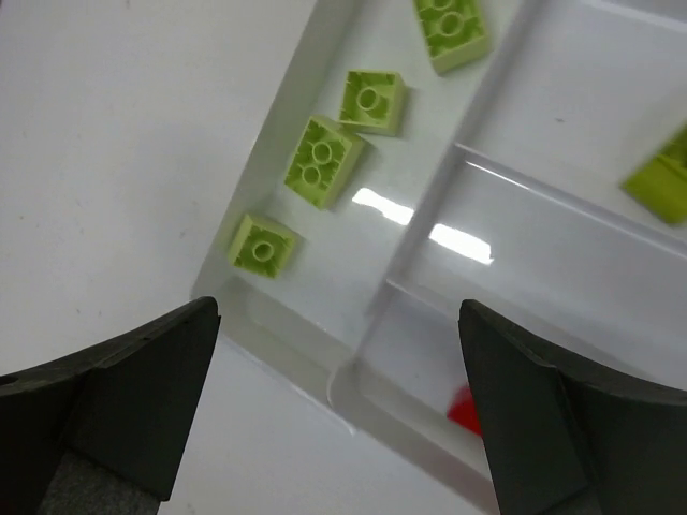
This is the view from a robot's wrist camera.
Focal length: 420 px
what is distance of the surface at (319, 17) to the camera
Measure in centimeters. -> Approximately 24.5 cm.
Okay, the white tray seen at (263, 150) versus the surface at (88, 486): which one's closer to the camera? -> The surface at (88, 486), by the look of it.
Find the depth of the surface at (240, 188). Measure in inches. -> I'd estimate 9.9 in.
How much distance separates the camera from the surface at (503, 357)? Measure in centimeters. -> Looks like 10.6 cm.
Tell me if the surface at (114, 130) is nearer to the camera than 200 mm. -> No
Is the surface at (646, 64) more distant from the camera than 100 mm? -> Yes
